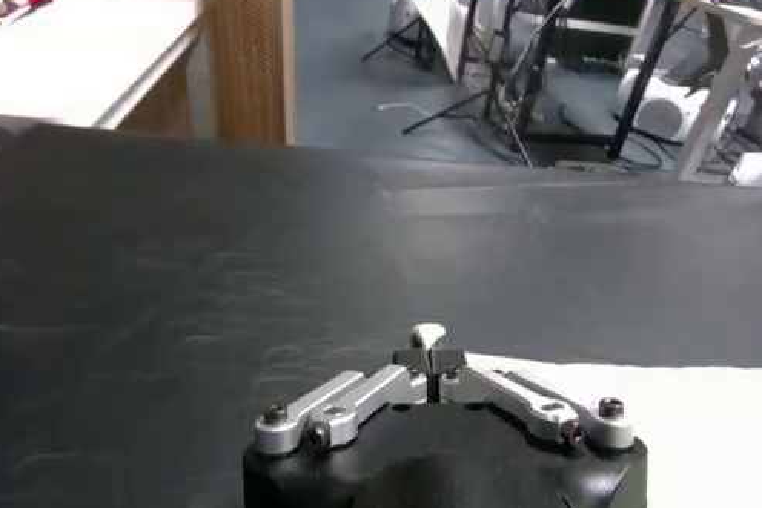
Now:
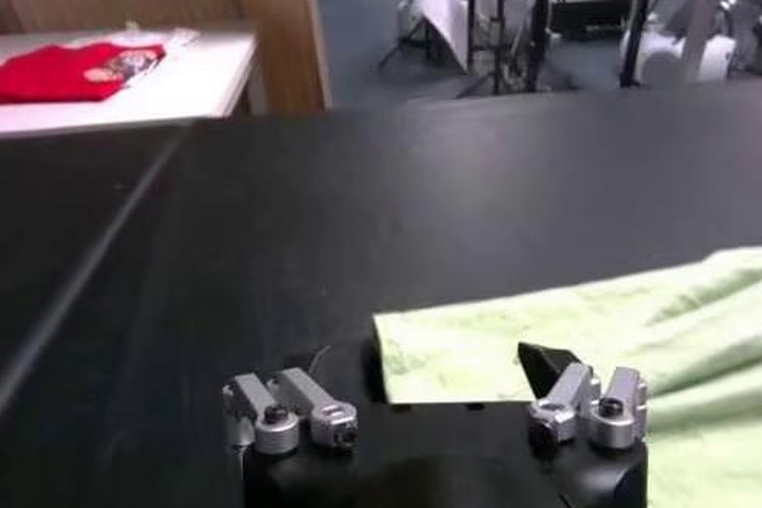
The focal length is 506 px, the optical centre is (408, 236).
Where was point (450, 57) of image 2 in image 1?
[441, 63]
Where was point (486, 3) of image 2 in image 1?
[486, 14]
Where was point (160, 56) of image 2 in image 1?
[38, 1]
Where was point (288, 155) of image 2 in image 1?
[165, 240]
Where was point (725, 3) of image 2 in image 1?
[749, 66]
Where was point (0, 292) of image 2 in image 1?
out of view
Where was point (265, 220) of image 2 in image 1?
[39, 445]
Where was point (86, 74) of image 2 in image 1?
out of view
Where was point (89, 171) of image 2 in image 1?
out of view
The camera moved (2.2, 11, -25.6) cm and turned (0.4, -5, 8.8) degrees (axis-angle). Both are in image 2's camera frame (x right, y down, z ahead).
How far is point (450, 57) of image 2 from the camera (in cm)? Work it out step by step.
Same point in image 1: (441, 63)
Lens distortion: small
Corrected for the turn = (441, 63) rotated by (-0.4, 5, -8.8) degrees = (459, 59)
Disparity in x = 459 - 450 = 9 px, too small to triangulate
Depth ≈ 341.0 cm
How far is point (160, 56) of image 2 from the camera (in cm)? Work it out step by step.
Same point in image 1: (38, 1)
Lens distortion: small
Corrected for the turn = (38, 1) rotated by (-0.4, 5, -8.8) degrees = (74, 71)
Disparity in x = 74 - 160 = -86 px
Pixels from centre = 74 - 408 = -334 px
Depth = (focal length × move right - pixels from centre × move ahead) / disparity = (506 × 2.2 - (-334) × (-25.6)) / (-86) = (1113.2 - 8550.4) / (-86) = -7437.2 / (-86) = 86.5 cm
